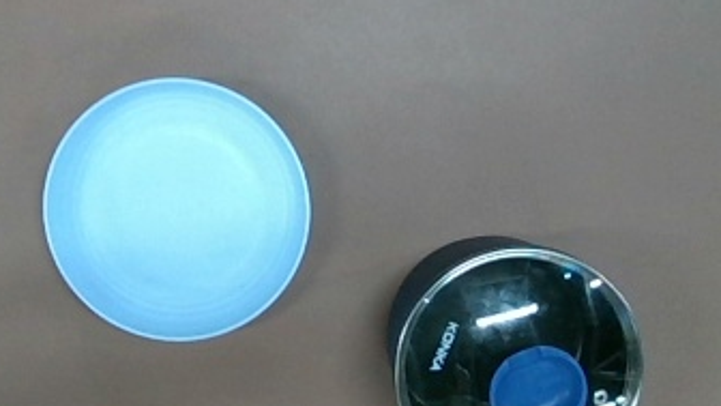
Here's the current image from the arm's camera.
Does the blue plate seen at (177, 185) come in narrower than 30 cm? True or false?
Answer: True.
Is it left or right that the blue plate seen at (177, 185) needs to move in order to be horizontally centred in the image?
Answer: Right.
